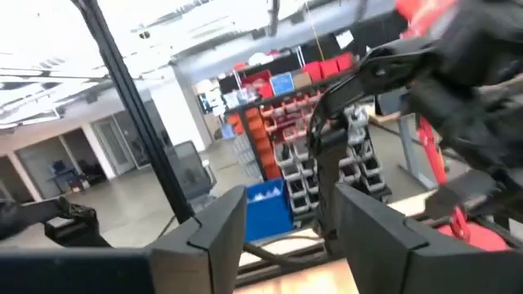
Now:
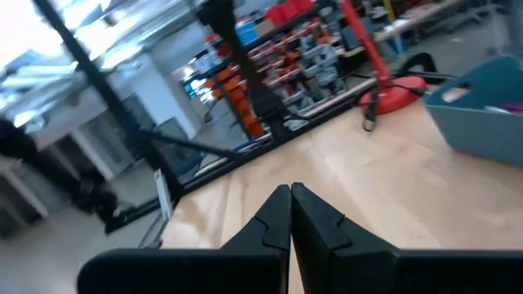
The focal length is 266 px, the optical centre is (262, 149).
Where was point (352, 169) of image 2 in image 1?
out of view
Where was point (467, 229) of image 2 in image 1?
out of view
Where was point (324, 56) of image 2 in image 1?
[356, 117]
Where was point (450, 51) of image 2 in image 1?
hidden
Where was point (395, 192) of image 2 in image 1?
out of view
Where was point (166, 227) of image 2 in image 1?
out of view
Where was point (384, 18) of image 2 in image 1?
hidden
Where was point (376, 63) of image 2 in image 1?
[455, 216]
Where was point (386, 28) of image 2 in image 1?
hidden
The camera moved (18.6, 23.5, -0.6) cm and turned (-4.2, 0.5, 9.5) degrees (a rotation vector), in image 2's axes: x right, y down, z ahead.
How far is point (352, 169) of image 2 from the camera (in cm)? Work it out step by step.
Same point in image 1: out of view, so can't triangulate
Depth ≈ 46.1 cm
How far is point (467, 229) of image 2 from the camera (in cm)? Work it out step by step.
Same point in image 1: out of view, so can't triangulate
Depth ≈ 26.0 cm
